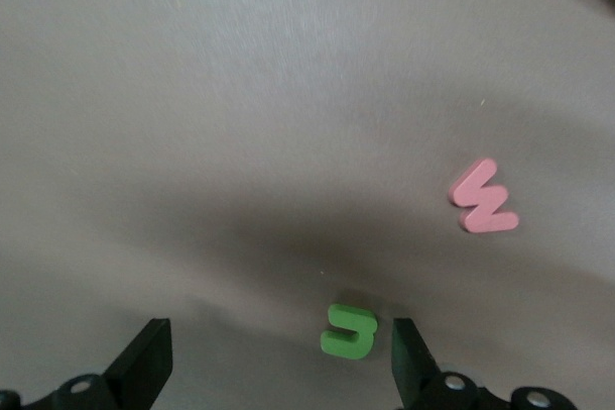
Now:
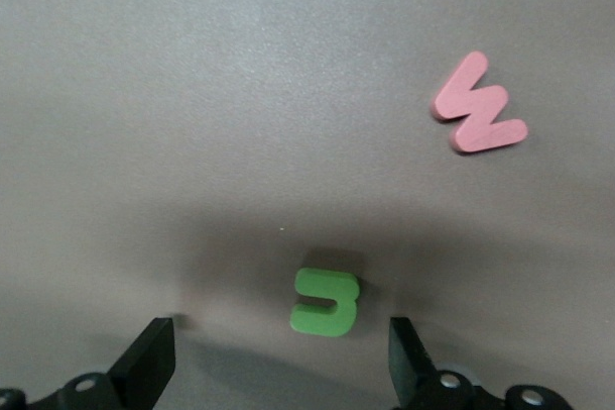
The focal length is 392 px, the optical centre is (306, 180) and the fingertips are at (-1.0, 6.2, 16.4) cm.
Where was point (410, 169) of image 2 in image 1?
[426, 237]
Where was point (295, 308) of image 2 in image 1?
[325, 334]
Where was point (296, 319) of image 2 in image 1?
[325, 343]
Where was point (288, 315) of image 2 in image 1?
[318, 338]
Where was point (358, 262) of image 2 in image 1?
[377, 302]
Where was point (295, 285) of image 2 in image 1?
[328, 317]
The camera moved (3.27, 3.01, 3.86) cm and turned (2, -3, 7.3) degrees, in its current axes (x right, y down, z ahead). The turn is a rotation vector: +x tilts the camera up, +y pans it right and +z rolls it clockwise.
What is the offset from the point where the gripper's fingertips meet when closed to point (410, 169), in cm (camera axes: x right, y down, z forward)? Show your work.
In image 1: (426, 237)
Lens distortion: small
With the camera's turn undone = (426, 237) rotated by (-2, 3, -7.3) degrees = (457, 235)
Shift in y = 235 - 169 = 66 px
Pixels from centre = 235 - 180 = 55 px
Depth = (focal length · move down - pixels from centre · move ahead) / shift = (392 · 3.01 - 55 · 3.86) / 66 = (1179.92 - 212.3) / 66 = 967.62 / 66 = 14.7 cm
Right of the camera = (x - centre x) · depth / focal length = (410 - 306) · 14.7 / 392 = 3.9 cm
Down from the camera = (y - centre y) · depth / focal length = (169 - 180) · 14.7 / 392 = -0.4 cm
From the fingertips = (right, down, depth) - fingertips = (3.9, -0.4, 14.7) - (-1.0, 6.2, 16.4) = (4.9, -6.6, -1.7) cm
Is that point where the fingertips would close? no
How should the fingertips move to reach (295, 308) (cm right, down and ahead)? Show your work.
In image 1: (325, 334)
Lens distortion: small
With the camera's turn undone = (325, 334) rotated by (-2, 3, -7.3) degrees = (367, 346)
Shift in x = 367 - 295 = 72 px
Pixels from centre = 367 - 306 = 61 px
Depth = (focal length · move right - pixels from centre · move ahead) / shift = (392 · 3.27 - 61 · 3.86) / 72 = (1281.84 - 235.46) / 72 = 1046.38 / 72 = 14.5 cm
Right of the camera = (x - centre x) · depth / focal length = (295 - 306) · 14.5 / 392 = -0.4 cm
Down from the camera = (y - centre y) · depth / focal length = (308 - 180) · 14.5 / 392 = 4.7 cm
From the fingertips = (right, down, depth) - fingertips = (-0.4, 4.7, 14.5) - (-1.0, 6.2, 16.4) = (0.6, -1.5, -1.9) cm
Is that point where the fingertips would close? maybe
